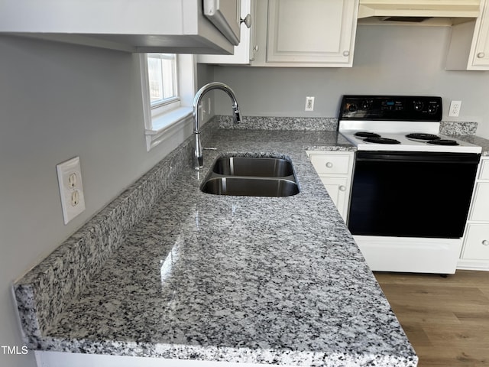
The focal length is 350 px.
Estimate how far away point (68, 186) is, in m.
0.699
